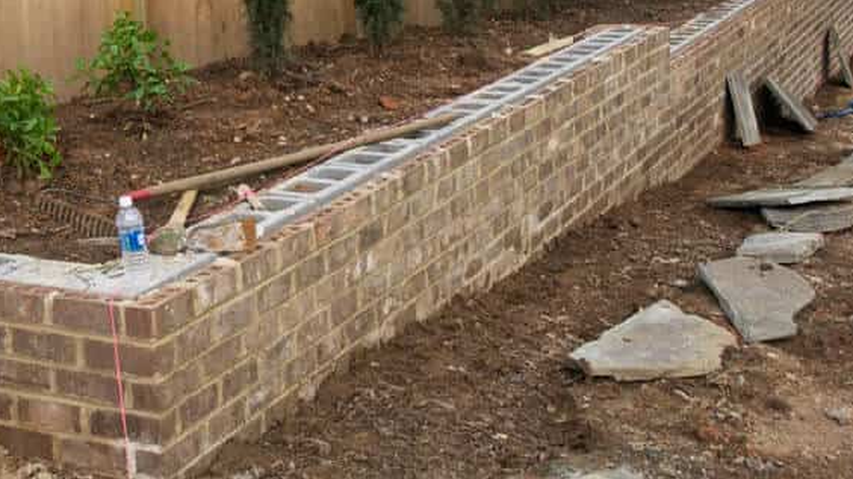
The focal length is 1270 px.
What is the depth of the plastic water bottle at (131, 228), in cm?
344.5
